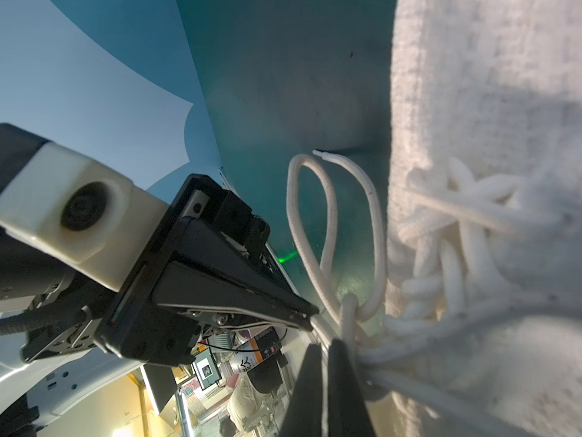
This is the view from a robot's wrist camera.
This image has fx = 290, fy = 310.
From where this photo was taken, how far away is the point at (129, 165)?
~63.5 cm.

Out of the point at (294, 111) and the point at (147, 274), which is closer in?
The point at (147, 274).

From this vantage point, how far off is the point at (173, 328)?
~18.2 cm.

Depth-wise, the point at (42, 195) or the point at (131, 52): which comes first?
The point at (42, 195).

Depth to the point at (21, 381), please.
~33.3 cm.

